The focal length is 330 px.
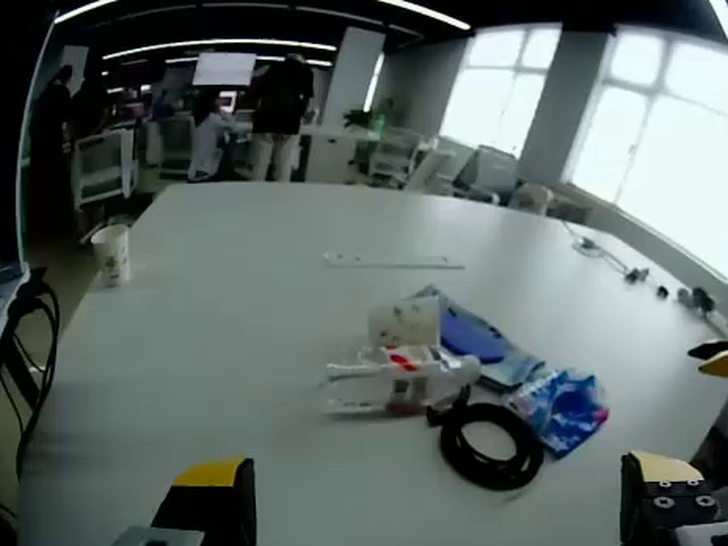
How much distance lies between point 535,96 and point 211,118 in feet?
10.403

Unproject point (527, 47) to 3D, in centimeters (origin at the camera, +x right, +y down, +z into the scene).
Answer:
(165.8, -269.3, 284.5)

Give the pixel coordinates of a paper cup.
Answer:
(112, 253)

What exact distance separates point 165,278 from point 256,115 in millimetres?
2488

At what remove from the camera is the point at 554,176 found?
8.638ft

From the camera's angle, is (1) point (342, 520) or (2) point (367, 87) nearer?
(1) point (342, 520)

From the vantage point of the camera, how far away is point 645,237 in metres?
1.817

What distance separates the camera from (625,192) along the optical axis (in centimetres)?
200.5

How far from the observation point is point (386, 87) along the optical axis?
6032 millimetres

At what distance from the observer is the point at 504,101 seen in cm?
327.7

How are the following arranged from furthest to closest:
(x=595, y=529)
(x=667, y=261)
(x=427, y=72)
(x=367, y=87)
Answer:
(x=367, y=87) → (x=427, y=72) → (x=667, y=261) → (x=595, y=529)

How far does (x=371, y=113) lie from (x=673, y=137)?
293.1 centimetres

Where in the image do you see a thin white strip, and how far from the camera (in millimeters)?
(394,261), 654 millimeters

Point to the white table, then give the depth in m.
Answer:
(240, 341), 0.385 m

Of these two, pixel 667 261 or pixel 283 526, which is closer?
pixel 283 526

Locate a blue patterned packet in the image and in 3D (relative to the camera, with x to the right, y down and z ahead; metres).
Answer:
[567, 410], at (0.246, 0.165, 0.326)

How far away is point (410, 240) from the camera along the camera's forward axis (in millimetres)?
763

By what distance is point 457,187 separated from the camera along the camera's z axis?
2.632 meters

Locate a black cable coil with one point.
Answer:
[491,444]

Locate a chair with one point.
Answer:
(102,167)

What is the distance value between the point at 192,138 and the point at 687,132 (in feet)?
12.983

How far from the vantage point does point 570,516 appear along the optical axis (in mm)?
207

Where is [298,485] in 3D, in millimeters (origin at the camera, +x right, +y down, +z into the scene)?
(-63, 172, 234)
